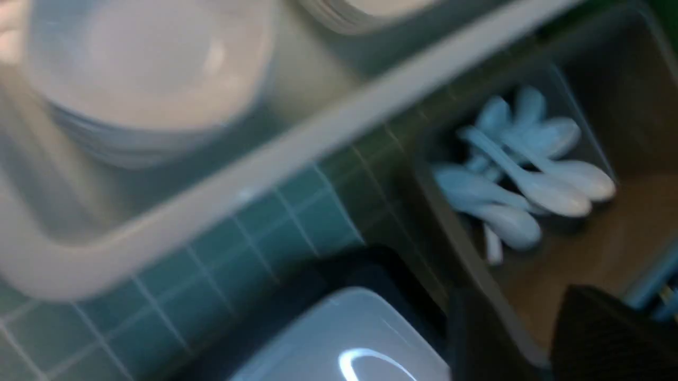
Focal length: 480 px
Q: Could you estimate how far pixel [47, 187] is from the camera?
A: Maybe 310 millimeters.
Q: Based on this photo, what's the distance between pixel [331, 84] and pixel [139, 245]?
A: It comes to 241 millimeters.
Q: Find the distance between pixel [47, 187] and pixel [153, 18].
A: 132 millimeters
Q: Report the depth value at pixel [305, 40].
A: That's 402 millimeters.
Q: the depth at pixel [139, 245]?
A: It's about 209 millimeters away.
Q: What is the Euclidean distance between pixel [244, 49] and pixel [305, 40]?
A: I'd say 135 millimeters.
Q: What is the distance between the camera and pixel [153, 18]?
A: About 270 millimeters from the camera.
